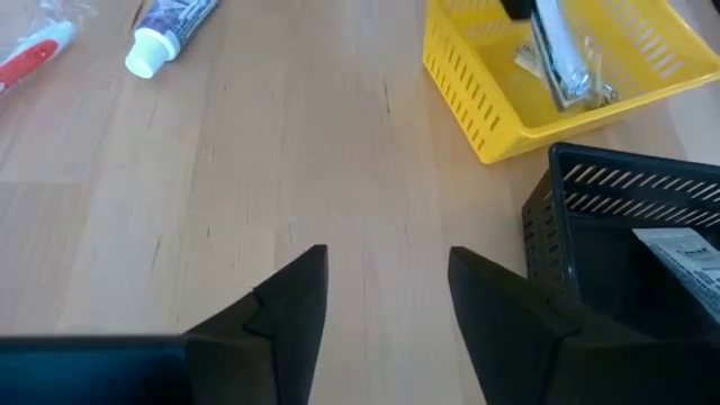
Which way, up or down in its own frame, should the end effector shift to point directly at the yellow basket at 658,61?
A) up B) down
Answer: A) up
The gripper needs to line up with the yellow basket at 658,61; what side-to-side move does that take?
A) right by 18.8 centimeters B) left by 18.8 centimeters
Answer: A) right by 18.8 centimeters
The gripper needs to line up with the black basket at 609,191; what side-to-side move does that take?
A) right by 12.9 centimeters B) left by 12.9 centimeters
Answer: A) right by 12.9 centimeters
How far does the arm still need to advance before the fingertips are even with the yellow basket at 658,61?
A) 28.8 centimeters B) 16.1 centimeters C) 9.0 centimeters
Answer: B) 16.1 centimeters
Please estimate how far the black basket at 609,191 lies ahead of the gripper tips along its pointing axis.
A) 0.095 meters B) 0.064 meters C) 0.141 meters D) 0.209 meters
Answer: A) 0.095 meters
